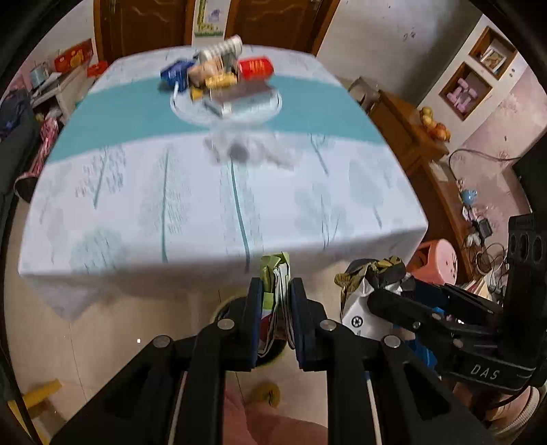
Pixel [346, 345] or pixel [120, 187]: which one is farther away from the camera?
Pixel [120, 187].
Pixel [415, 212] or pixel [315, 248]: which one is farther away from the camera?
Pixel [415, 212].
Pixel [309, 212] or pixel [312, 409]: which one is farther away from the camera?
Pixel [312, 409].
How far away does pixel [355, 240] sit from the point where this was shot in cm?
About 25.1 cm.
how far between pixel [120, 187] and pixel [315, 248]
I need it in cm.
About 24.9 cm.
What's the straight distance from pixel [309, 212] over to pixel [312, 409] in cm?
About 91.1 cm.
